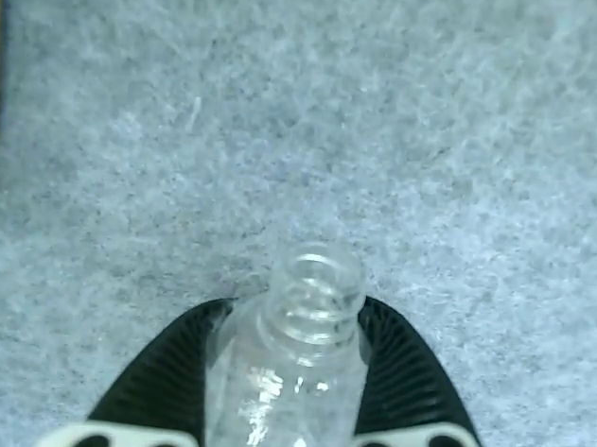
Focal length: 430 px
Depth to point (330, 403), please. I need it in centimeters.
13.9 centimeters

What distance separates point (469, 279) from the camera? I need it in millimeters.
141 millimeters

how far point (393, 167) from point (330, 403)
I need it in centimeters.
7.8 centimeters

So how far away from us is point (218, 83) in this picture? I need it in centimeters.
11.9 centimeters

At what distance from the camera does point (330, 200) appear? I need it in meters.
0.132 meters

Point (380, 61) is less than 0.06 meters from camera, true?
no

